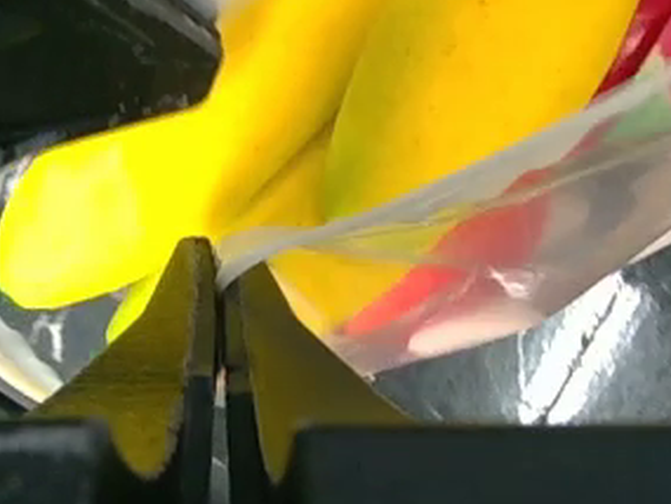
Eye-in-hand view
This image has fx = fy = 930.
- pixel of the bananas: (481,15)
